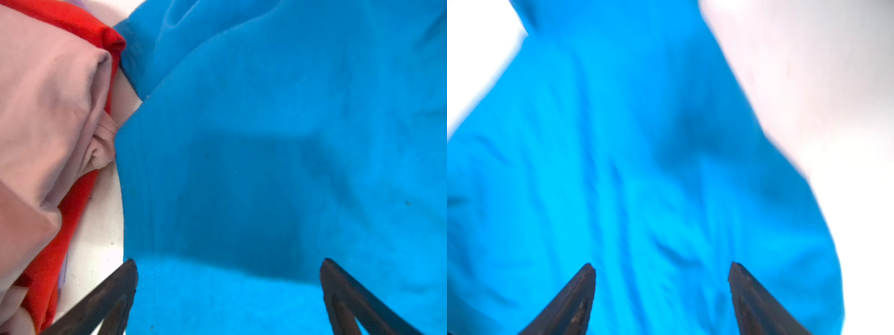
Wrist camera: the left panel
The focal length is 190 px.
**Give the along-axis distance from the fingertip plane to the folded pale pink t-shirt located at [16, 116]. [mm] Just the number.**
32

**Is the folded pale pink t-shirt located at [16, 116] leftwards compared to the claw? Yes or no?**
Yes.

